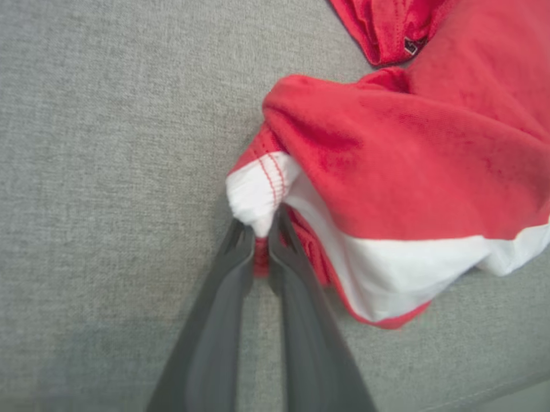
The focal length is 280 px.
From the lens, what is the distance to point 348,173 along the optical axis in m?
0.089

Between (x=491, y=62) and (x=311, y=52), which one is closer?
(x=491, y=62)

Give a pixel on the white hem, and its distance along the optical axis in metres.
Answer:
(258, 191), 0.092 metres

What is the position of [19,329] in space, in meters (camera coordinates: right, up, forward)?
(-0.082, -0.040, 0.081)

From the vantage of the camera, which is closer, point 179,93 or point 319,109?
point 319,109

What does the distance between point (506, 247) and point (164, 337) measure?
0.160 metres

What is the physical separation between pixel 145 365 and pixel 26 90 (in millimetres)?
110

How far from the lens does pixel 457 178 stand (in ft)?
0.354

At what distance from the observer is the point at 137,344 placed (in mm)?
95

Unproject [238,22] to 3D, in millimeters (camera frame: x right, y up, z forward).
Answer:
(-19, 97, 140)

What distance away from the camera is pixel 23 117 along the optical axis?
0.090m

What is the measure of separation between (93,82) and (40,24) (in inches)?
1.33

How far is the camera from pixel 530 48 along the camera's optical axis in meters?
0.131

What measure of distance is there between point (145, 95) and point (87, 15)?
0.149 ft

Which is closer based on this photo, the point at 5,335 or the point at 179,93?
the point at 5,335

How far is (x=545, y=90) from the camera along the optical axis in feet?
0.428

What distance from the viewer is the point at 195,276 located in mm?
105

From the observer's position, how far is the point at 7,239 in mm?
83
